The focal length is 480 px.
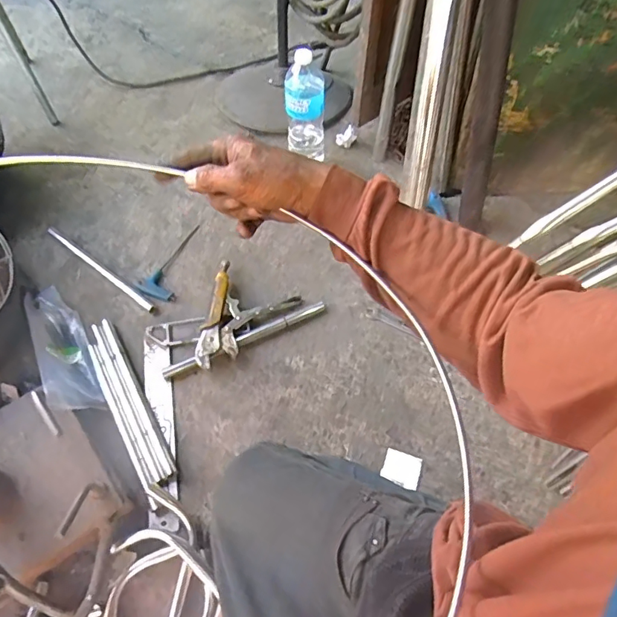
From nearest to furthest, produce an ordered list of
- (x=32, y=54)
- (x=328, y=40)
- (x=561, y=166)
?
1. (x=561, y=166)
2. (x=328, y=40)
3. (x=32, y=54)

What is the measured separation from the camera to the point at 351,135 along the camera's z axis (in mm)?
1114

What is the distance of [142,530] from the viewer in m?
0.678

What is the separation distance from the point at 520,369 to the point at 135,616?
61.2cm

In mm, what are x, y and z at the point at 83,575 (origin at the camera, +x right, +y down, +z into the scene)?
(-311, 370, 666)

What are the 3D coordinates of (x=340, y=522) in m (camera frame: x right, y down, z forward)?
(0.036, 0.240, 0.539)

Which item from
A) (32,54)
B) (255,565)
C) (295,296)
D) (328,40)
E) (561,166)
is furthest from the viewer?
(32,54)

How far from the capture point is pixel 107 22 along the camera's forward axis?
143.1 cm

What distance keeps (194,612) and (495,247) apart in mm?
636

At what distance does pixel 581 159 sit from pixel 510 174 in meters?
0.153

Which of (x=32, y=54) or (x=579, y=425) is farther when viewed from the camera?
(x=32, y=54)

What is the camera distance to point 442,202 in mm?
1028

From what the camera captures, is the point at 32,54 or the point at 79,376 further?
the point at 32,54

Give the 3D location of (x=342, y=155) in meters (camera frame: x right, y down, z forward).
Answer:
(0.079, -0.359, 1.129)

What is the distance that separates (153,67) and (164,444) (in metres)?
1.018

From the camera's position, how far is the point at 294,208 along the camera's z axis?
42.8 cm

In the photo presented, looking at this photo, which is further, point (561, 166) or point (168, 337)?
point (561, 166)

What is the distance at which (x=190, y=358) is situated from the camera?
2.689 feet

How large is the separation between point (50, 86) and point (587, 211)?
1.285 metres

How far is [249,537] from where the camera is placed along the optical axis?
1.884 feet

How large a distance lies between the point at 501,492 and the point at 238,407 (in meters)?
0.439

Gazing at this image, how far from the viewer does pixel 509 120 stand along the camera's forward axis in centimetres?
95.0

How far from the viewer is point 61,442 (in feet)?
2.335
